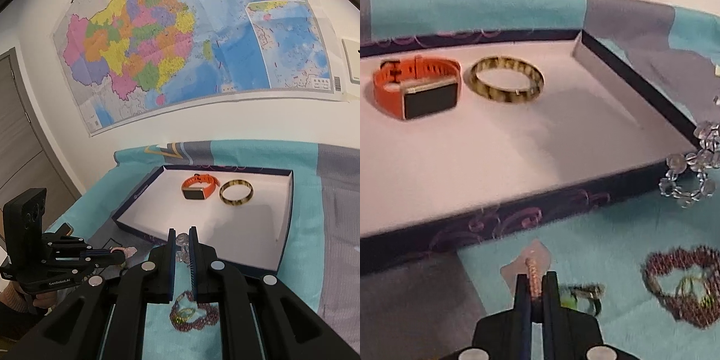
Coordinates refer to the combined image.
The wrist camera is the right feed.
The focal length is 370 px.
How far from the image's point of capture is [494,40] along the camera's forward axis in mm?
312

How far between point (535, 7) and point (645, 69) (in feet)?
0.464

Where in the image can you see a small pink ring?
(532,268)

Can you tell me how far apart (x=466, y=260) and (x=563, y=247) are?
0.053 meters

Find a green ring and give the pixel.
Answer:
[581, 295]

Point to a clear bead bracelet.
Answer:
(701, 157)

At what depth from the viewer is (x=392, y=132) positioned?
23.0cm

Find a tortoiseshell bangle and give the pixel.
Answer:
(505, 83)

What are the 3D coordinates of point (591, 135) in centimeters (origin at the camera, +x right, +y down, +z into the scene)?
(3.8, -3.3, 27.4)

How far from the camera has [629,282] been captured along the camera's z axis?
0.624ft

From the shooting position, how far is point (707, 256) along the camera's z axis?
0.214m

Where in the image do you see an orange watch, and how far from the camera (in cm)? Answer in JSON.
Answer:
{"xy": [415, 90], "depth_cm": 22.9}

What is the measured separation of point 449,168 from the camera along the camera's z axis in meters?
0.219

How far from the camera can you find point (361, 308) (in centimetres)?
14.8

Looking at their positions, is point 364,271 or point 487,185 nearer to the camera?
point 364,271

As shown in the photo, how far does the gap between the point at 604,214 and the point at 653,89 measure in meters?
0.131

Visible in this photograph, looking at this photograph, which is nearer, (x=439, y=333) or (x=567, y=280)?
(x=439, y=333)

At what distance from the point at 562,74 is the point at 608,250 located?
0.624 feet

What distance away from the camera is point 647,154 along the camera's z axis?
27.5cm

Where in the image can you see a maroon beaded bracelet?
(689, 286)

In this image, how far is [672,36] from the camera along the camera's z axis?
51.8 centimetres

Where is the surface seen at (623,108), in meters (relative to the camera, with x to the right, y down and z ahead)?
(0.073, -0.063, 0.315)

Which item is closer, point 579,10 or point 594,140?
point 594,140
